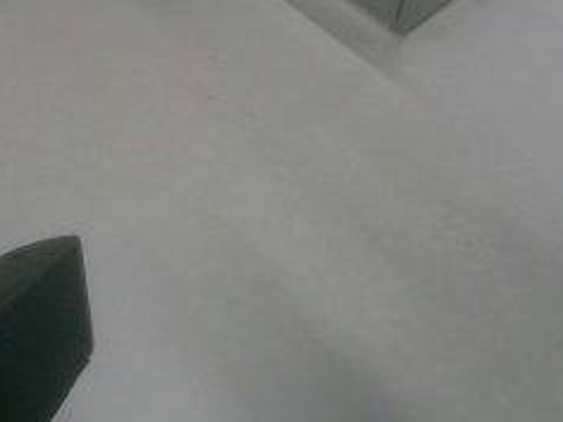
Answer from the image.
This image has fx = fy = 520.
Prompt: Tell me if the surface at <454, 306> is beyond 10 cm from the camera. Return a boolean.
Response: true

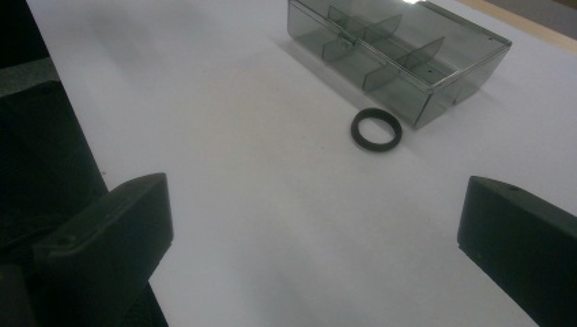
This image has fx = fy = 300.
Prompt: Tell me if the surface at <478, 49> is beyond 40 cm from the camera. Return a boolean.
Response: false

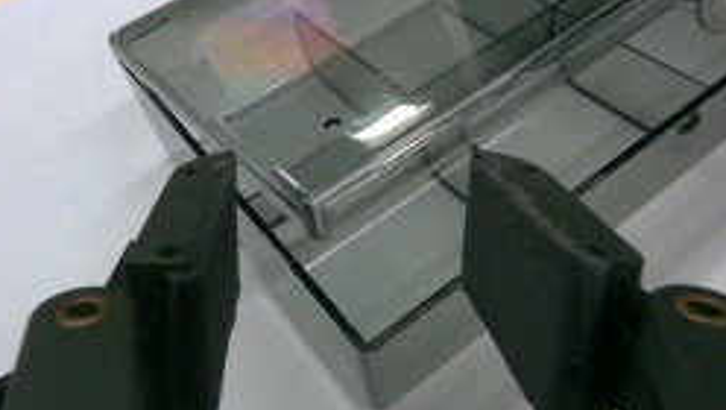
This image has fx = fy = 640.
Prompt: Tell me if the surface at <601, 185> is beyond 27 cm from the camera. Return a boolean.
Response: false

